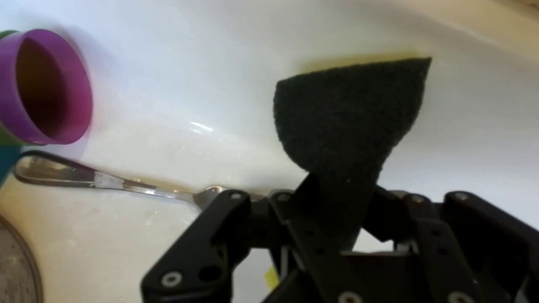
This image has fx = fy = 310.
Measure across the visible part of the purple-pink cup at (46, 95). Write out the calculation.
True span: about 7.7 cm
Opposite edges: (46, 30), (46, 144)
Span in the image = 144 - 30 = 114 px
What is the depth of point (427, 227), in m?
0.099
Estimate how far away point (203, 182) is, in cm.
24.8
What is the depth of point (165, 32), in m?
0.246
